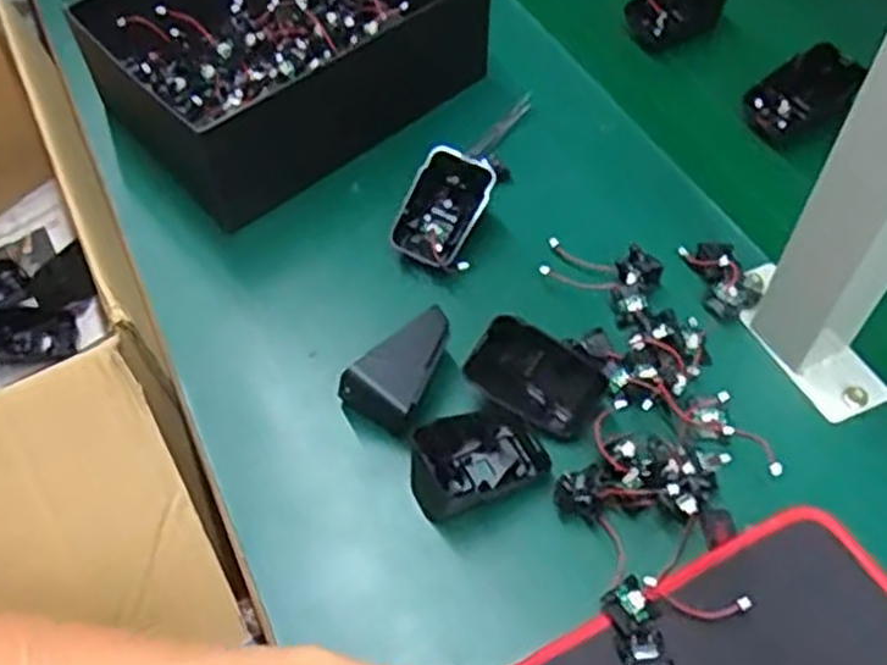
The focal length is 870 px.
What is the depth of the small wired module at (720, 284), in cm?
51.3
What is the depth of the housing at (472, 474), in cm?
46.1
